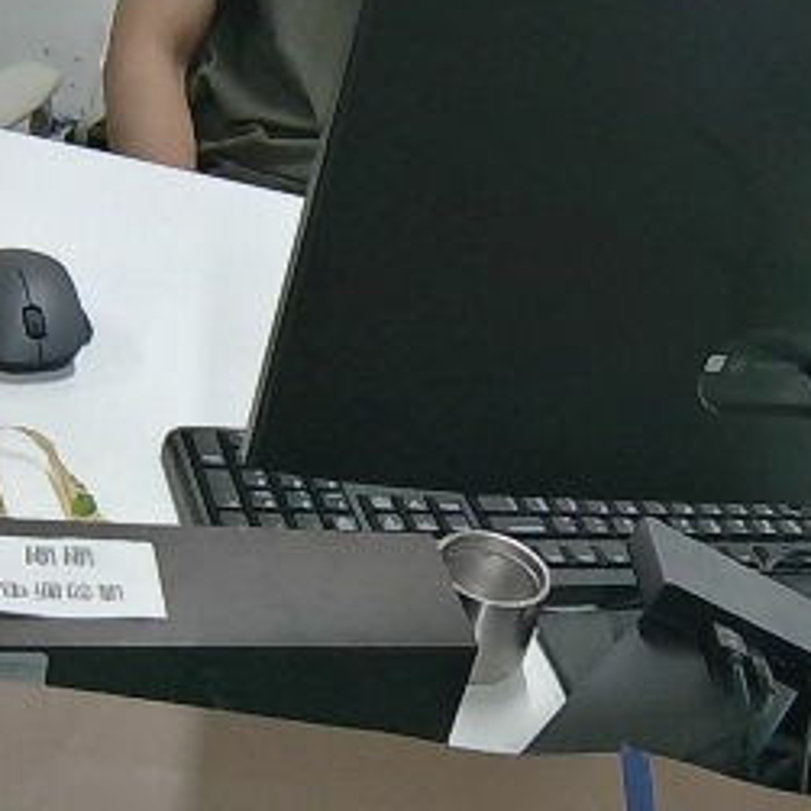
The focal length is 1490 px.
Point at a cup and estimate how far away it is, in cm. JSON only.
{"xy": [499, 579], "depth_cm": 72.7}
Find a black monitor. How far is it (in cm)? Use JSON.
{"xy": [738, 1], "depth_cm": 49.9}
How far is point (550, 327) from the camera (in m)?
0.563
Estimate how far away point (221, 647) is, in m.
0.586
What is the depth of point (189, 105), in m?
1.407
